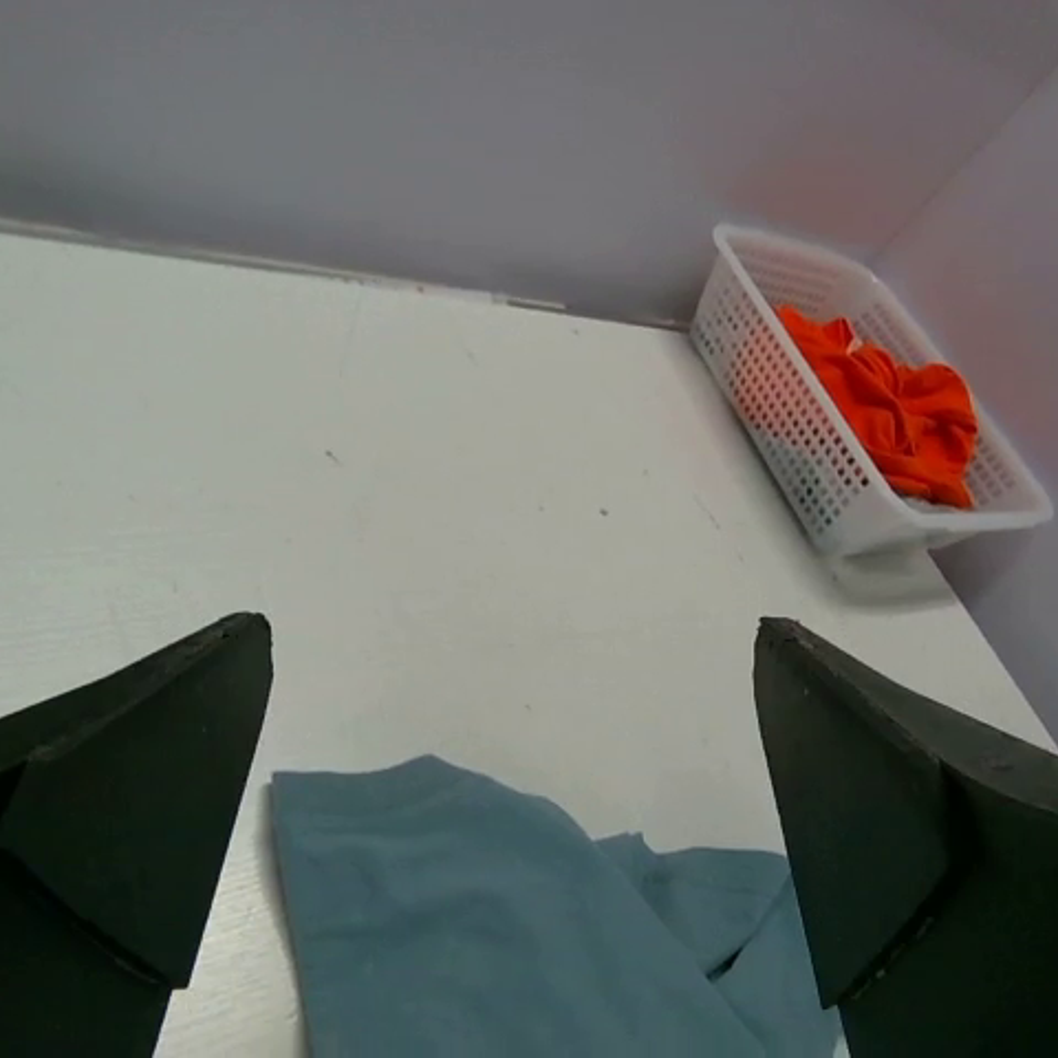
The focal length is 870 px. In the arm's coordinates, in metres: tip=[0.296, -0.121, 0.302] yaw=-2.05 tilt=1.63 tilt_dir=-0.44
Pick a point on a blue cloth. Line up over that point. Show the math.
Blue cloth: pixel (459, 924)
Spot straight below the gripper: (174, 1017)
Gap right in the image ≈ 0.116 m
Gap up in the image ≈ 0.054 m
Image right, in the arm's axes = (cos(yaw), sin(yaw)) = (cos(-2.05), sin(-2.05)) = (-0.461, -0.887)
Image up, in the arm's axes = (-sin(yaw), cos(yaw)) = (0.887, -0.461)
Move = gap right × image right + gap up × image up = 0.116 × (-0.461, -0.887) + 0.054 × (0.887, -0.461) = (-0.006, -0.128) m
New position = tip + move = (0.296, -0.121) + (-0.006, -0.128) = (0.290, -0.249) m
Length of the move = √((-0.006)² + (-0.128)²) = 0.128 m
Lined up before the move (within 0.02 m)? 0.128 ≥ 0.02, so no
